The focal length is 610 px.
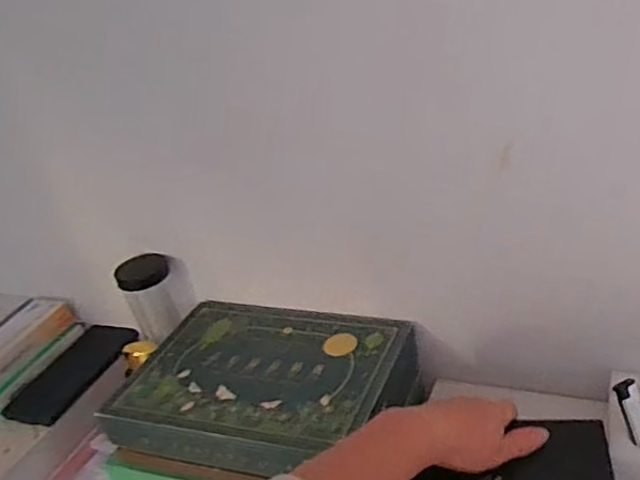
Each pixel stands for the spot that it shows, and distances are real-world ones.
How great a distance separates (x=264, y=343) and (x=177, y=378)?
83 mm

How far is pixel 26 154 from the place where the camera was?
0.892 m

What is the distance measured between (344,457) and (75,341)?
490 millimetres

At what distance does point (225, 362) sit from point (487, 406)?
10.20 inches

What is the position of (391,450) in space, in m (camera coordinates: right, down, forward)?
(0.048, 0.138, 0.382)

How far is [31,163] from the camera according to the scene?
34.29 inches

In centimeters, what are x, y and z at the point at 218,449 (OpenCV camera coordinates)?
(-7.9, 17.1, 49.4)

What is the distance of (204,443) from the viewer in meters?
0.497

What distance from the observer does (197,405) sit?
53.3 centimetres

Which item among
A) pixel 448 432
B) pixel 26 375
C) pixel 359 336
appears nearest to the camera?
pixel 448 432

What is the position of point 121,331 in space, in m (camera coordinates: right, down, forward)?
(-0.238, 0.118, 0.793)

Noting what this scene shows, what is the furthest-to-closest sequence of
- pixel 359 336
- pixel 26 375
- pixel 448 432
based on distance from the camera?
pixel 26 375 → pixel 359 336 → pixel 448 432

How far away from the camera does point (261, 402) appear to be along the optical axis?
0.517 m

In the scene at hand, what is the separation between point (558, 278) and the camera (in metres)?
0.533

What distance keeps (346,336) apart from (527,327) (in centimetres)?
16.9

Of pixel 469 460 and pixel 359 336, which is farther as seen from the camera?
pixel 359 336

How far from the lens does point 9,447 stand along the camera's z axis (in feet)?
2.111

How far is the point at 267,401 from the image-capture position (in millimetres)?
517

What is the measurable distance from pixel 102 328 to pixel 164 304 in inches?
6.44

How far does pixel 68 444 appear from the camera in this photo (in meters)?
0.658

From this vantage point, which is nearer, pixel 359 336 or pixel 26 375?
pixel 359 336

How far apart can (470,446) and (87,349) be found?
20.51 inches
